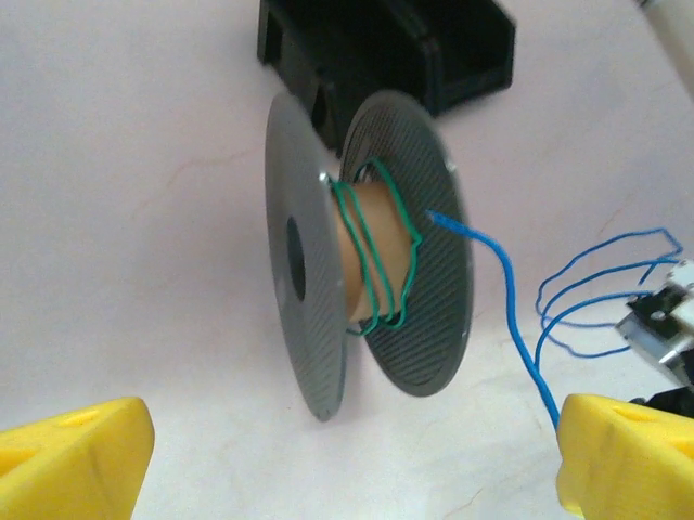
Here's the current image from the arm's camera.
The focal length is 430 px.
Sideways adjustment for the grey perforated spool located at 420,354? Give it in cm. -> Approximately 4.1cm to the right.
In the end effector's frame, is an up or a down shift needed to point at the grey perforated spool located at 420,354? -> The gripper should go down.
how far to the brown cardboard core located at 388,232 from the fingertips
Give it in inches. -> 6.3in in a straight line.
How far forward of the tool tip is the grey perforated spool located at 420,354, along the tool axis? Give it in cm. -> About 13.6cm.
